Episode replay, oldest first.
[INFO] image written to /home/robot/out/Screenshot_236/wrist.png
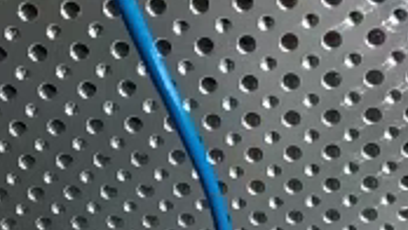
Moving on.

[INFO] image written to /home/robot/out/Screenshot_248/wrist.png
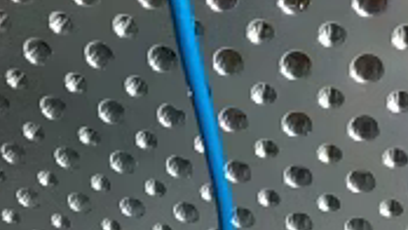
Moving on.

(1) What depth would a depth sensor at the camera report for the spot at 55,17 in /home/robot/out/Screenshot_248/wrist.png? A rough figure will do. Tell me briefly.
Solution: I'd say 9 inches.
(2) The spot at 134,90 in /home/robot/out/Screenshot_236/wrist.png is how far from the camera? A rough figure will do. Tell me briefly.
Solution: Roughly 14 inches.
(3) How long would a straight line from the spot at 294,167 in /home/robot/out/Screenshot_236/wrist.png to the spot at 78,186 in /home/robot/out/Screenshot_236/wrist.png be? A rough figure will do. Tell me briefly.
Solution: They're about 5 inches apart.
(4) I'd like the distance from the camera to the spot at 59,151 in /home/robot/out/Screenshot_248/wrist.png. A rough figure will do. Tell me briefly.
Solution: The spot at 59,151 in /home/robot/out/Screenshot_248/wrist.png sits about 10 inches away.
